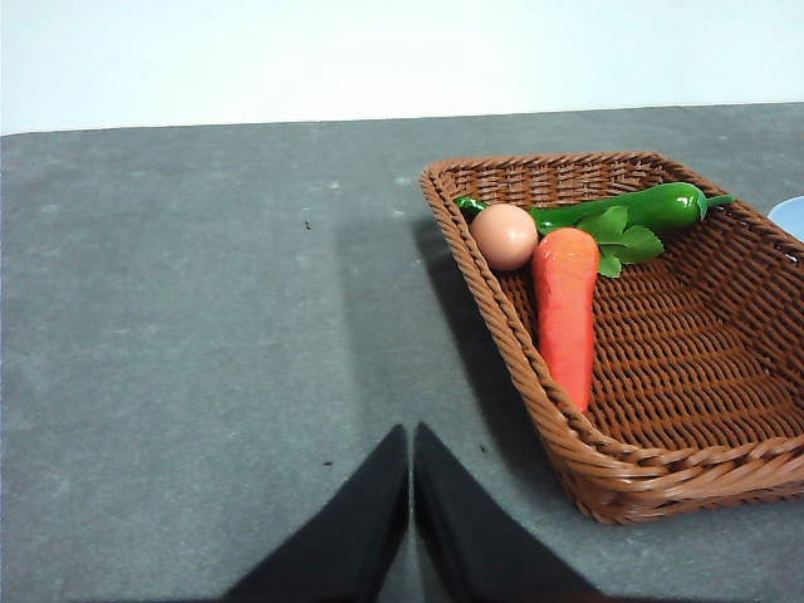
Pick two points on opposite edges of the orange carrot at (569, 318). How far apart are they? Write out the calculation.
Real span ≈ 2.8 cm
Opposite edges: (539, 317), (593, 319)
Span in the image = sqrt((593 - 539)^2 + (319 - 317)^2) = 54 px
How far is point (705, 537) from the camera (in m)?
0.237
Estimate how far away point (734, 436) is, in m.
0.266
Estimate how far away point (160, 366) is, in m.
0.316
